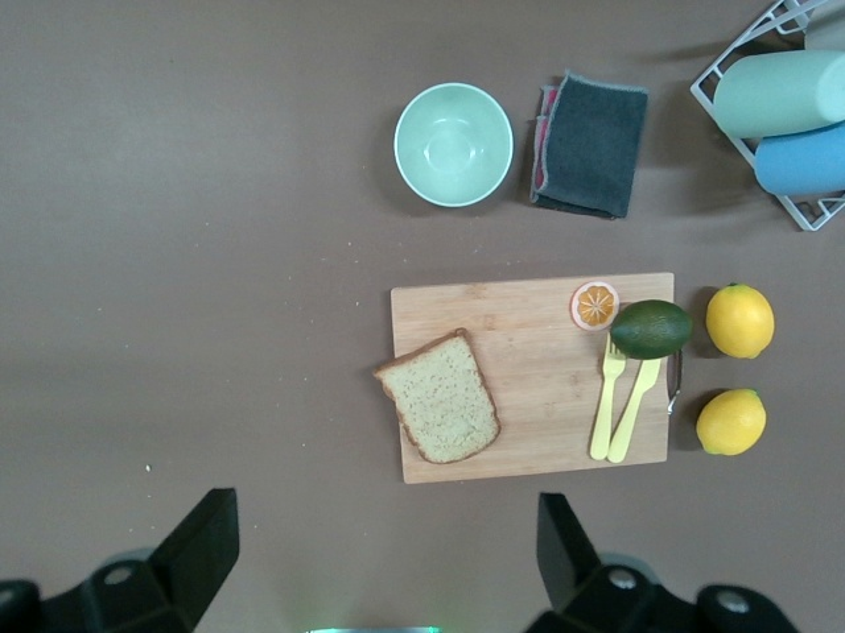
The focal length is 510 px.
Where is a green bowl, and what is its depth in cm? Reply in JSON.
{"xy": [453, 141], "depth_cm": 54.9}
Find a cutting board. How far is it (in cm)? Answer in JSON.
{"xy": [538, 359], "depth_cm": 59.8}
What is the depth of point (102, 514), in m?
0.61
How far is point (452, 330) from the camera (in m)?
0.59
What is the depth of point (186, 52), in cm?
52.9
